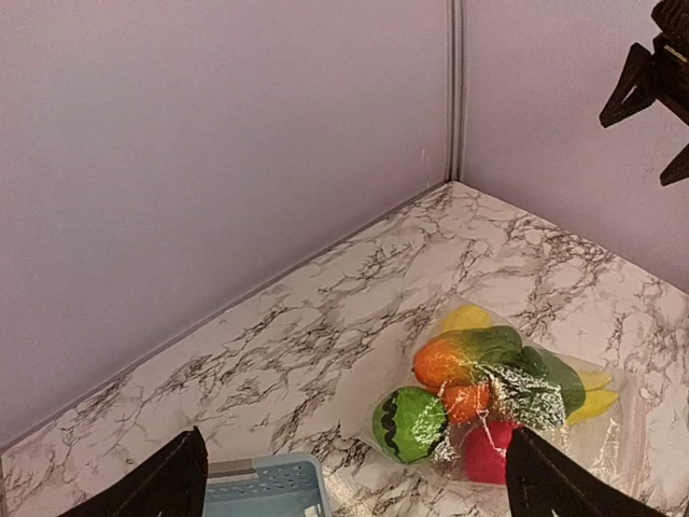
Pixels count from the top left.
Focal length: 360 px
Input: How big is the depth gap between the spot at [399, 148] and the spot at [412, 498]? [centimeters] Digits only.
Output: 39.0
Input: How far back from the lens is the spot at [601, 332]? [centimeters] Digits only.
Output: 46.5
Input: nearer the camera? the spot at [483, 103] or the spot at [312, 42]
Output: spot at [312, 42]
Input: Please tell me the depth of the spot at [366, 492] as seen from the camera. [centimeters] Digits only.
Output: 34.3
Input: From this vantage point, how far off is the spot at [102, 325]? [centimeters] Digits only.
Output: 45.9
